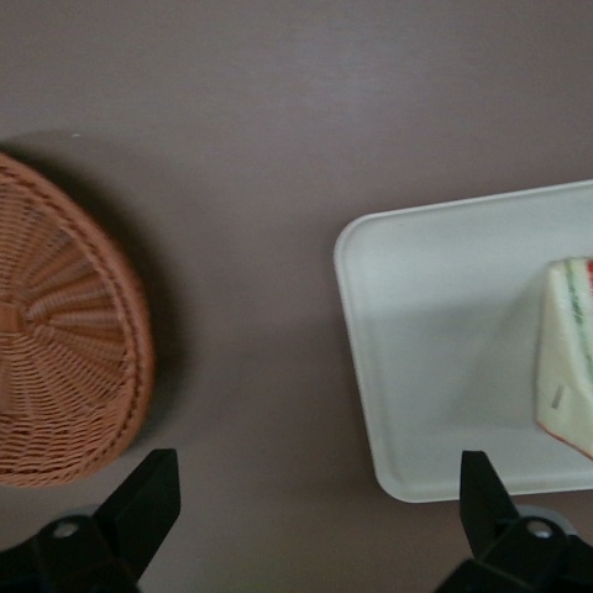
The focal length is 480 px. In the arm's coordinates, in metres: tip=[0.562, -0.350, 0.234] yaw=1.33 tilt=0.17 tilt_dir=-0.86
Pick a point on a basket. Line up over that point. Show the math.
Basket: pixel (57, 345)
Spot straight below the gripper: (370, 282)
Error right in the picture: about -0.271 m
Error up in the picture: about -0.057 m
Picture right, in the arm's axes = (cos(yaw), sin(yaw)) = (cos(1.33), sin(1.33)) = (0.238, 0.971)
Picture up, in the arm's axes = (-sin(yaw), cos(yaw)) = (-0.971, 0.238)
Move = error right * picture right + error up * picture up = -0.271 * (0.238, 0.971) + (-0.057) * (-0.971, 0.238) = (-0.009, -0.277) m
New position = tip + move = (0.562, -0.350) + (-0.009, -0.277) = (0.553, -0.627) m
Distance to move = sqrt((-0.009)^2 + (-0.277)^2) = 0.277 m
Lined up to begin with (within 0.02 m)? 0.277 >= 0.02, so no
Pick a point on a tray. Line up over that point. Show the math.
Tray: pixel (442, 281)
Spot straight below the gripper: (370, 282)
Error right in the picture: about 0.057 m
Error up in the picture: about 0.002 m
Picture right, in the arm's axes = (cos(yaw), sin(yaw)) = (cos(1.33), sin(1.33)) = (0.238, 0.971)
Picture up, in the arm's axes = (-sin(yaw), cos(yaw)) = (-0.971, 0.238)
Move = error right * picture right + error up * picture up = 0.057 * (0.238, 0.971) + 0.002 * (-0.971, 0.238) = (0.012, 0.056) m
New position = tip + move = (0.562, -0.350) + (0.012, 0.056) = (0.574, -0.294) m
Distance to move = sqrt(0.012^2 + 0.056^2) = 0.057 m
Lined up to begin with (within 0.02 m)? 0.057 >= 0.02, so no
